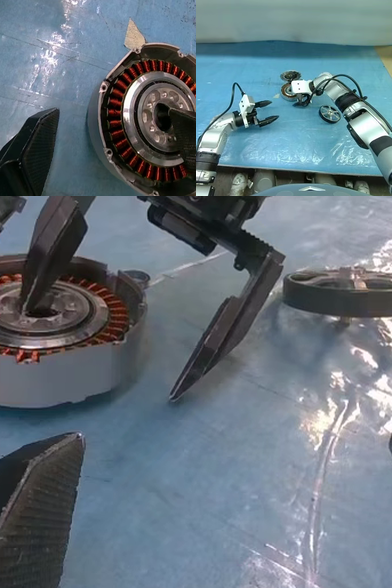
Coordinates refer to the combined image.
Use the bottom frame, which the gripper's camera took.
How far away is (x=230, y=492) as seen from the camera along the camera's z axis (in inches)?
6.64

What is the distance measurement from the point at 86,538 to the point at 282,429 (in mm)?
97

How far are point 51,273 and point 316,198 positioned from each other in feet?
1.37

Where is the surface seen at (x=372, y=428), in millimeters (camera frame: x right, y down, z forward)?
(82, 17, 208)

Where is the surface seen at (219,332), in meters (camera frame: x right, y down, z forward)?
(0.010, -0.025, 0.195)

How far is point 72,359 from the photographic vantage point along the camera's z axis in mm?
169

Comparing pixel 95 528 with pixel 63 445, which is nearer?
pixel 63 445

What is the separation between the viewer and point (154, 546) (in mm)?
147

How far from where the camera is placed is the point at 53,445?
0.09 meters

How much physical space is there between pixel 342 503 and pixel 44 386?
0.12m

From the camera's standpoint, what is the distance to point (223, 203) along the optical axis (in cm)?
18.2

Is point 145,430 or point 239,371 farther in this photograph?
point 239,371

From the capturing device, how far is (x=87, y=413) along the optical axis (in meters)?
0.19

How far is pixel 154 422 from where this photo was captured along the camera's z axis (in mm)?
194

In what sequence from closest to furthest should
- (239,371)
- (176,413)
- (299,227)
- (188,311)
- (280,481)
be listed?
(280,481), (176,413), (239,371), (188,311), (299,227)

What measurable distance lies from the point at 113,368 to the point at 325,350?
0.13 metres

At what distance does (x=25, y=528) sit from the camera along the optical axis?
7.1 cm

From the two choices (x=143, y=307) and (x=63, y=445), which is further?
(x=143, y=307)

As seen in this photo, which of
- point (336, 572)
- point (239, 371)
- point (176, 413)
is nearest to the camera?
point (336, 572)

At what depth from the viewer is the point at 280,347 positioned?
255mm

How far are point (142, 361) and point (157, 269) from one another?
0.365 feet

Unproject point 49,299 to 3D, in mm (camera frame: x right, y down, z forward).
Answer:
(-66, -42, 202)

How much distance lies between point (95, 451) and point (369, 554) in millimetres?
107
